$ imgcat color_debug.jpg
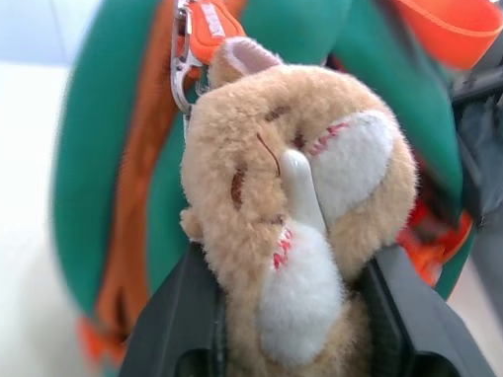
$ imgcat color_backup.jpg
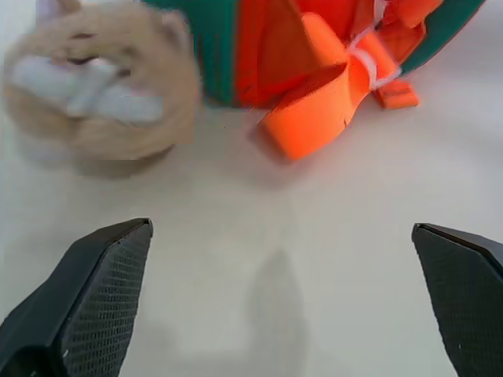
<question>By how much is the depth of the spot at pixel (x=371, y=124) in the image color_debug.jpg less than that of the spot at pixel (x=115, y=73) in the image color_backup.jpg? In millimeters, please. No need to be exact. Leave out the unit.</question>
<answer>95</answer>
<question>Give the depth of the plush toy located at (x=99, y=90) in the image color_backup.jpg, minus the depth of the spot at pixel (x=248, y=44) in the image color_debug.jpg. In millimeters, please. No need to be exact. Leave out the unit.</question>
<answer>75</answer>
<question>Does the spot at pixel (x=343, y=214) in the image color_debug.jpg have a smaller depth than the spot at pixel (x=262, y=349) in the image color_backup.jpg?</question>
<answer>yes</answer>
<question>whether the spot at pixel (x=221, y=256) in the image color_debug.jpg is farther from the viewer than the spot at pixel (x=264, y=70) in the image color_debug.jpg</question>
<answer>no</answer>
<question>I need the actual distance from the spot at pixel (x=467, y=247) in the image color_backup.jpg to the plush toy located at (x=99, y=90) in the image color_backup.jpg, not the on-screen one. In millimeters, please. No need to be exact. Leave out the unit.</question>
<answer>153</answer>
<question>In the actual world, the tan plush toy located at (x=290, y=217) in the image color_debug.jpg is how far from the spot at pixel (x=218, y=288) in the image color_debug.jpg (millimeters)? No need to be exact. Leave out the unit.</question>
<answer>19</answer>
